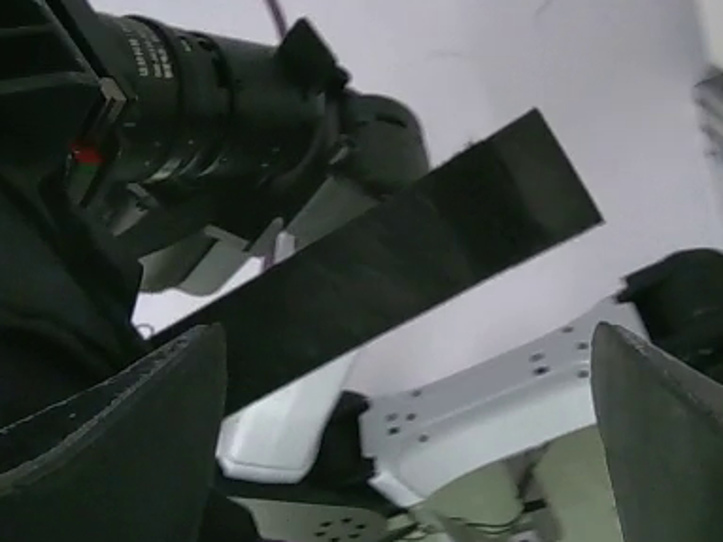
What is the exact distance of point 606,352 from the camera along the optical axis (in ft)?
0.44

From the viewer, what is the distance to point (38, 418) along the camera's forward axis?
100 millimetres

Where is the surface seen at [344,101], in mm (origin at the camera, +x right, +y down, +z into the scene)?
(-7, -77, 333)

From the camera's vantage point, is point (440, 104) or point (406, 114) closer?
point (406, 114)

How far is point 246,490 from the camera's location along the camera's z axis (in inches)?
18.26

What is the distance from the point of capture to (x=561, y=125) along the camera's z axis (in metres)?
0.71

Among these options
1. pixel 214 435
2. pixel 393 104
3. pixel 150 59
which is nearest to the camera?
pixel 214 435

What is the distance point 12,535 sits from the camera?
2.87 inches

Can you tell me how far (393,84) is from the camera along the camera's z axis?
0.70 meters

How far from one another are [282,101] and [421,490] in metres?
0.30

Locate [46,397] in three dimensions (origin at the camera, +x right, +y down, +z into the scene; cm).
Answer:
(-7.0, 2.8, 17.1)

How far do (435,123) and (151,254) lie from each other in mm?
443

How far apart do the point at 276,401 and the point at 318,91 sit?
19.5 cm

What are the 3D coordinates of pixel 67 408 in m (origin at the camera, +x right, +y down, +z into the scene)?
(-0.040, 0.019, 0.103)

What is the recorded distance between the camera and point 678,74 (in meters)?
0.68

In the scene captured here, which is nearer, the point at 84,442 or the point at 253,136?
the point at 84,442

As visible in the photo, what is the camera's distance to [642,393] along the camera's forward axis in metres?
0.11

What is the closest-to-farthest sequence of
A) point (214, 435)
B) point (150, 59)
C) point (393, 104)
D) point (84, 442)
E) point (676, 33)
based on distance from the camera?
point (84, 442), point (214, 435), point (150, 59), point (393, 104), point (676, 33)

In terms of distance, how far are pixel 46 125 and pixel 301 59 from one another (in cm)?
13.6

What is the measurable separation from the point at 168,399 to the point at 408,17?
0.62 meters

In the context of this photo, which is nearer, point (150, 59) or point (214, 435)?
point (214, 435)

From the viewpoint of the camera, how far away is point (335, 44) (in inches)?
27.08

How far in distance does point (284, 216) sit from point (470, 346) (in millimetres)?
552
